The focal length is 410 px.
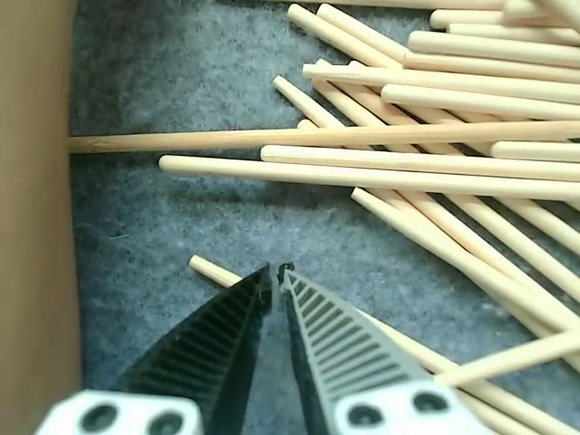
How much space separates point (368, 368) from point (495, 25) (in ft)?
0.371

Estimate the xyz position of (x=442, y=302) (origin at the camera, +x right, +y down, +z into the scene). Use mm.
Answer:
(49, 27, 130)

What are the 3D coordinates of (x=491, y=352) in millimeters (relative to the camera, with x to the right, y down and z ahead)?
(63, 42, 128)

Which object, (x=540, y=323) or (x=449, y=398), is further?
(x=540, y=323)

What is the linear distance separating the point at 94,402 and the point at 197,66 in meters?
0.110

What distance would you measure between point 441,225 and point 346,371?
0.208 ft

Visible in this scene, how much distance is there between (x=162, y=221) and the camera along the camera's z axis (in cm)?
14.0

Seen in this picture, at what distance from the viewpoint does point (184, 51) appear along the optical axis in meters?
0.144

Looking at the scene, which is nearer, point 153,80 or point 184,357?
point 184,357

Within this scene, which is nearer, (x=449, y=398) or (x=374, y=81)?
(x=449, y=398)

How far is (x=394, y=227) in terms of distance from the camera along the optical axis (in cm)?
12.6

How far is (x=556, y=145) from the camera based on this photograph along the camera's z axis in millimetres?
122

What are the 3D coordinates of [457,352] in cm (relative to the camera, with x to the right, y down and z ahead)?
(5.3, 4.2, 12.9)

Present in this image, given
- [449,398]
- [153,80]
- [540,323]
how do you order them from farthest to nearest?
1. [153,80]
2. [540,323]
3. [449,398]

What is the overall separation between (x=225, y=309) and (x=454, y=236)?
0.074 m

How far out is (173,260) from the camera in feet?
0.455

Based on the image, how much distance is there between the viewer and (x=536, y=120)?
0.123m

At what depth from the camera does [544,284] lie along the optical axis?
0.127 m

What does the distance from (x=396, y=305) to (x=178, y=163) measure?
83 mm

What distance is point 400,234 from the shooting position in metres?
0.133

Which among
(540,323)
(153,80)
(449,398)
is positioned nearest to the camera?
(449,398)

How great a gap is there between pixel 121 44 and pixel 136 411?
0.410 feet

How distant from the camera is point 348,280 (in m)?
0.133
